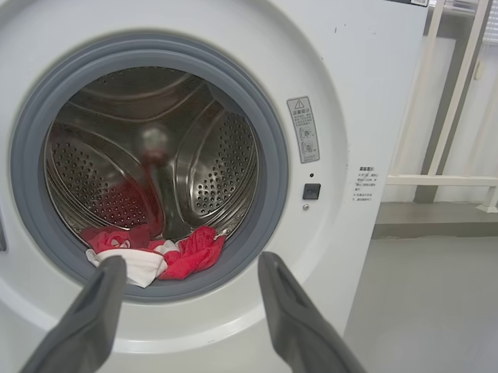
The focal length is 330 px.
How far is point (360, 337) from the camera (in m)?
0.792
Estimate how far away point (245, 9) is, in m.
0.327
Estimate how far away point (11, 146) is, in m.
0.354
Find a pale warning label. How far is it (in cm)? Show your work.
Pixel: (298, 105)
Endpoints: (297, 98), (312, 160)
Size in the image = √((312 - 297)² + (160 - 98)²) = 64 px
Real size ≈ 7.6 cm
Depth = focal length × real size / size in the image = 330 × 7.6 / 64 = 39.2 cm
